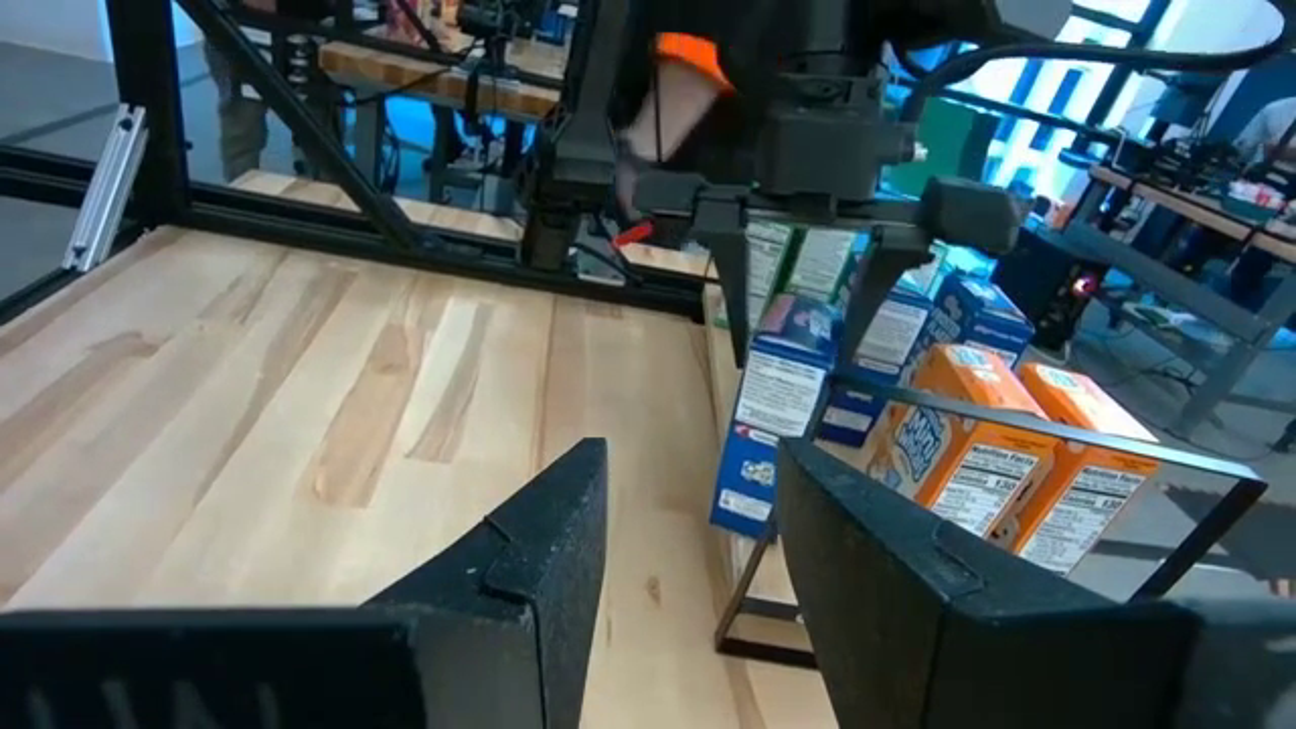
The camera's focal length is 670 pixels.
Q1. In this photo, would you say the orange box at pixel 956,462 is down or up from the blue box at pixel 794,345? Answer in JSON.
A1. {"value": "down"}

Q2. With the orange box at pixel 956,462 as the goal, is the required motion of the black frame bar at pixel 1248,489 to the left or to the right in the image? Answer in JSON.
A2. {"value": "left"}

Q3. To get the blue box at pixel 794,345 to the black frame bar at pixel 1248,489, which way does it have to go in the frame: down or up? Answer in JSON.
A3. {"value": "down"}

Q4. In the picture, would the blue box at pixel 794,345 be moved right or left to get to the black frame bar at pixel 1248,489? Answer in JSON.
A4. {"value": "right"}

